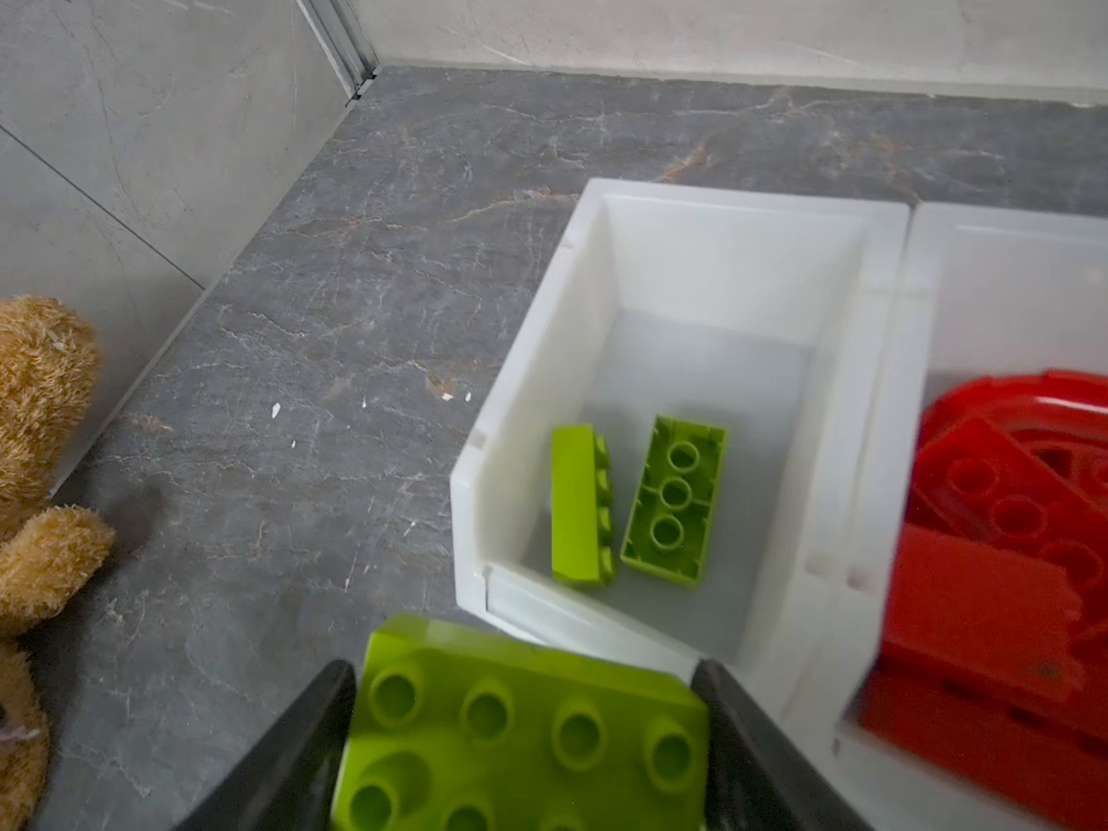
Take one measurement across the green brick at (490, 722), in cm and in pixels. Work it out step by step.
Real size ≈ 5.6 cm
Opposite edges: (350, 722), (708, 722)
Apparent size = 708 − 350 = 358 px
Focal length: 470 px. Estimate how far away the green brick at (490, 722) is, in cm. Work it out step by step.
Distance = focal length × real size ÷ apparent size = 470 × 5.6 ÷ 358 = 7.4 cm
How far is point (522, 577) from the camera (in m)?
0.182
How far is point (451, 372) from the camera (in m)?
0.290
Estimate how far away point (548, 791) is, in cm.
6.9
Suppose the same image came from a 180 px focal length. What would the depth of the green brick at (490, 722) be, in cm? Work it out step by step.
Distance = focal length × real size ÷ apparent size = 180 × 5.6 ÷ 358 = 2.8 cm
